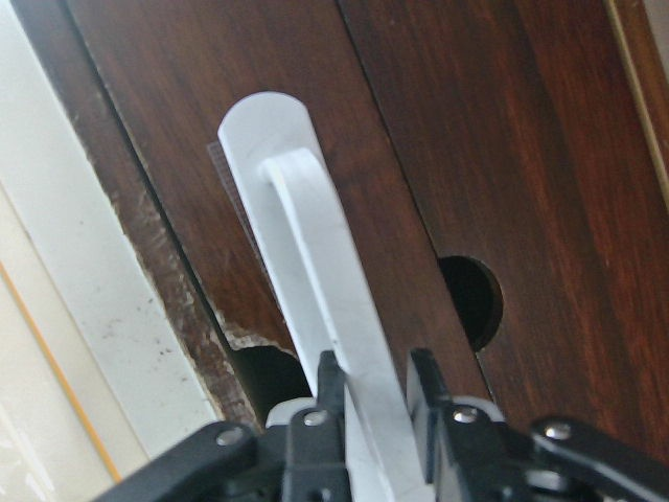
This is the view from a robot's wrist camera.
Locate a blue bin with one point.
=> not in view
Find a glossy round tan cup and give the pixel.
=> not in frame
